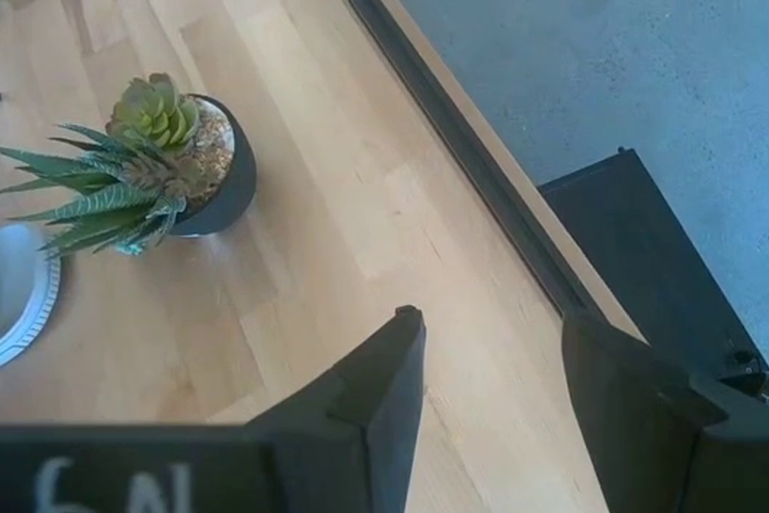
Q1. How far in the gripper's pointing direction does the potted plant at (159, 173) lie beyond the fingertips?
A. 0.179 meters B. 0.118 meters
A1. A

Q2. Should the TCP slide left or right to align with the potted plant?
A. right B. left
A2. B

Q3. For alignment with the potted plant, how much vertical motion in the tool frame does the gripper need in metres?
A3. 0.006 meters up

